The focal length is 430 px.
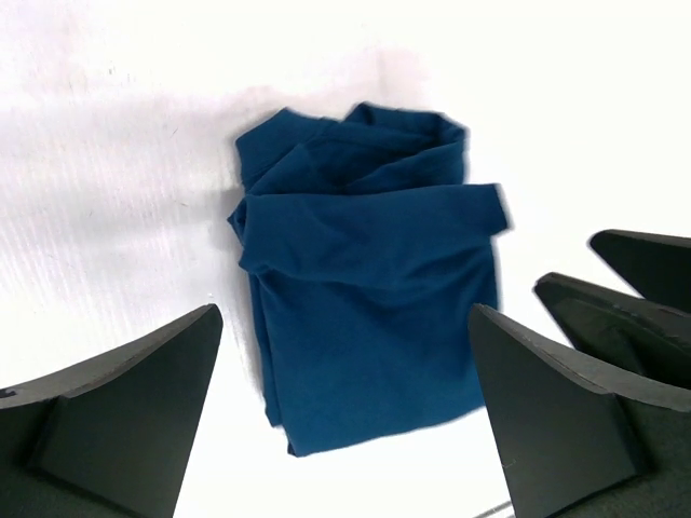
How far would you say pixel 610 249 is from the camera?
186mm

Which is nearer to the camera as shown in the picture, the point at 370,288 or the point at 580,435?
the point at 580,435

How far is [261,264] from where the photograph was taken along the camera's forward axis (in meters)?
0.207

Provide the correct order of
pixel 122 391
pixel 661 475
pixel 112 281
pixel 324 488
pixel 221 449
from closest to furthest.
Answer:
1. pixel 661 475
2. pixel 122 391
3. pixel 112 281
4. pixel 221 449
5. pixel 324 488

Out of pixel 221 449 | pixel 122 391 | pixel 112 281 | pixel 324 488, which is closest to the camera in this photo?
pixel 122 391

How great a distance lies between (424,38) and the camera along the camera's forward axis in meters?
0.285

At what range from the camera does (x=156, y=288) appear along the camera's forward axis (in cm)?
25.3

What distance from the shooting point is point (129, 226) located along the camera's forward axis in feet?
0.797

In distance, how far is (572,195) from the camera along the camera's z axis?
34.7 cm

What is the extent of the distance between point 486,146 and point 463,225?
0.421 feet

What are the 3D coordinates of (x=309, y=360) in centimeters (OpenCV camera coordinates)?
(-2.2, 5.5, 24.4)

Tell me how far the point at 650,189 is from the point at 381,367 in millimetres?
311

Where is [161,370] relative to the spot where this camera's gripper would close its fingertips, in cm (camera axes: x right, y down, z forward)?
(-4.4, 0.9, -4.6)

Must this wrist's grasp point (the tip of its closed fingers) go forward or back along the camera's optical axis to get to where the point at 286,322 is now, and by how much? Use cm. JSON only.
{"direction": "forward", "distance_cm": 8.8}

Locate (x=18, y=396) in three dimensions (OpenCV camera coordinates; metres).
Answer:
(-0.056, 0.022, 0.072)

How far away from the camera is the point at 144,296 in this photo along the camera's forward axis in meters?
0.251

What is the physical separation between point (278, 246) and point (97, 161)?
0.119m

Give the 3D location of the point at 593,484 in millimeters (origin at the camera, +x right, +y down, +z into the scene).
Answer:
(44, 39, 75)

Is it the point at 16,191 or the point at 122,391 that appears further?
the point at 16,191

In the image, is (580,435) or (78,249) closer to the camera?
(580,435)

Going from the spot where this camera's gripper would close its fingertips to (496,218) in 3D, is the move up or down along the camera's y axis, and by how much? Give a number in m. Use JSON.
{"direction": "up", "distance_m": 0.041}

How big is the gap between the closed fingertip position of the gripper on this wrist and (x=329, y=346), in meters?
0.099

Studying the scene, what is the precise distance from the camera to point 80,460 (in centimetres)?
7.3

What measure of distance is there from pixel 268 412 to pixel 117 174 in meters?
0.165

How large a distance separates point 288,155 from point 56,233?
13.5cm

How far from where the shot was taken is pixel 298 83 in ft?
0.861

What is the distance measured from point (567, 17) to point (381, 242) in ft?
0.851
